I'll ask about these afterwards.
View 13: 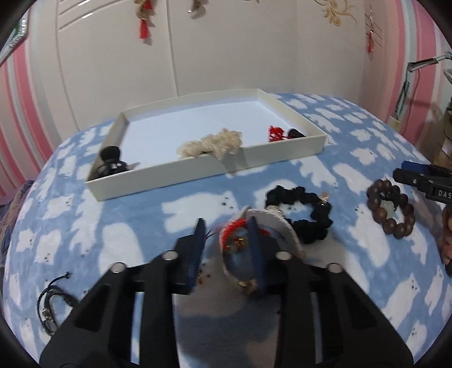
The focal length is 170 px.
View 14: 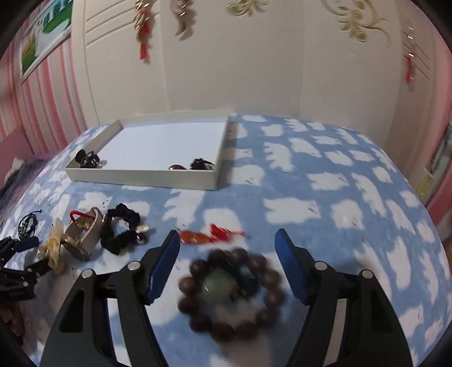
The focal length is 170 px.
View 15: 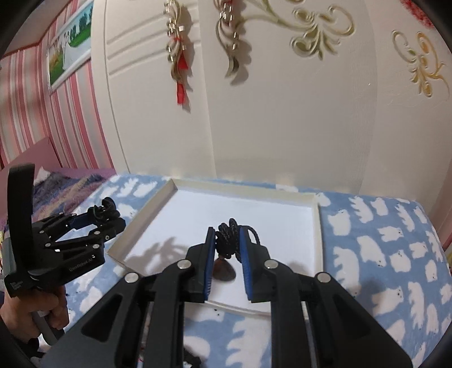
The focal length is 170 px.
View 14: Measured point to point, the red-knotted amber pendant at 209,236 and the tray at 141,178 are 132 millimetres apart.
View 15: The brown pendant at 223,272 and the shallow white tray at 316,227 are 177 millimetres apart.
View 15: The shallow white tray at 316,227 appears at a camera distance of 272 millimetres.
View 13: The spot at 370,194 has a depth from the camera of 159 millimetres.
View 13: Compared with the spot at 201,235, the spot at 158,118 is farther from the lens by 239 millimetres.
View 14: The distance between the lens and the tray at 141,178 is 230 millimetres.
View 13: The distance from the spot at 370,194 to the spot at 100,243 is 312 millimetres.
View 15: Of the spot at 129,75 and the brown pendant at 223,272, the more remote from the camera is the spot at 129,75.
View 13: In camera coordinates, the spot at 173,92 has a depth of 404 millimetres.
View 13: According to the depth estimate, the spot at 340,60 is 457 millimetres from the camera.
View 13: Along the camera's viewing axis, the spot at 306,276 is 61 millimetres out.
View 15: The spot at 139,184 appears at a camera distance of 451 millimetres.
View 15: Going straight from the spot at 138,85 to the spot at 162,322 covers 482 millimetres.
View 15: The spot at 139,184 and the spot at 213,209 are 252 millimetres apart.
